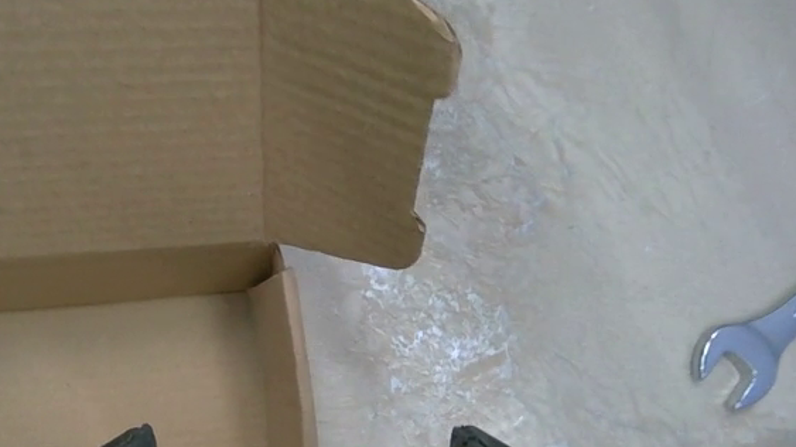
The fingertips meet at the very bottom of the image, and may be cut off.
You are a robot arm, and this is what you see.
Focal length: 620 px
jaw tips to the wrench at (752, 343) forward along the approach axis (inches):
3.0
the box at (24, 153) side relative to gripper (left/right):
left
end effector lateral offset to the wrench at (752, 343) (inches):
right: 7.0
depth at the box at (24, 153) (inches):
5.4
